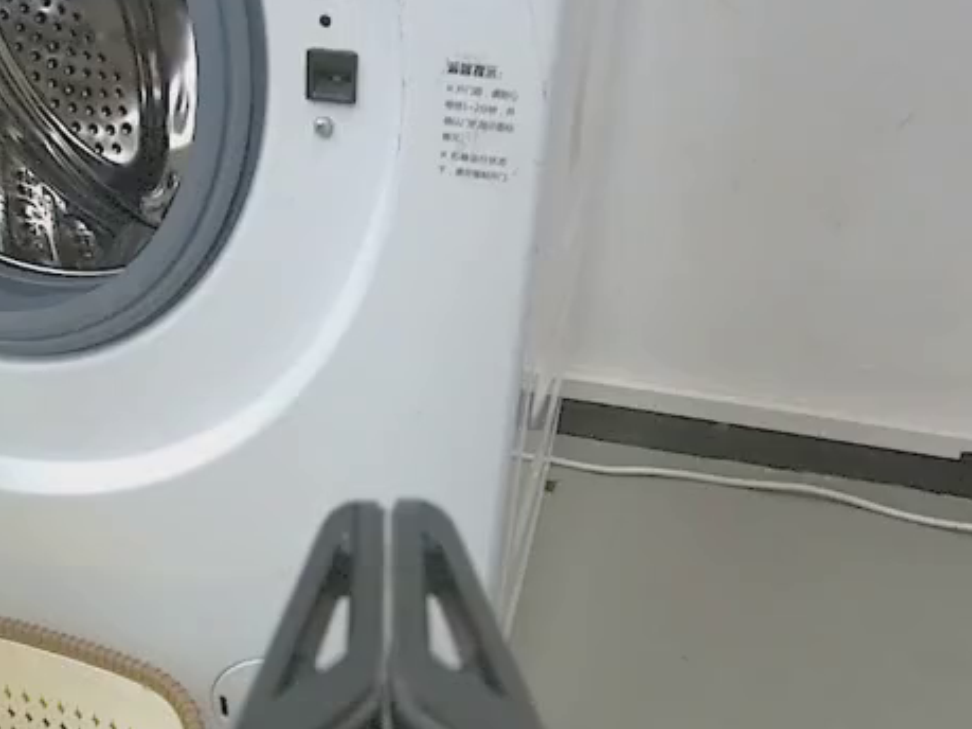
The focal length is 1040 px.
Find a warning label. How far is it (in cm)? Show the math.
Position in the image: (475, 85)
Edges: (476, 181), (483, 60)
Apparent size = √((483 - 476)² + (181 - 60)²) = 121 px
Real size ≈ 4.6 cm
Depth = focal length × real size / apparent size = 1040 × 4.6 / 121 = 39.5 cm
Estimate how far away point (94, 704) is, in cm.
63.0
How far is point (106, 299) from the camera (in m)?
0.540
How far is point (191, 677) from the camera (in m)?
0.650
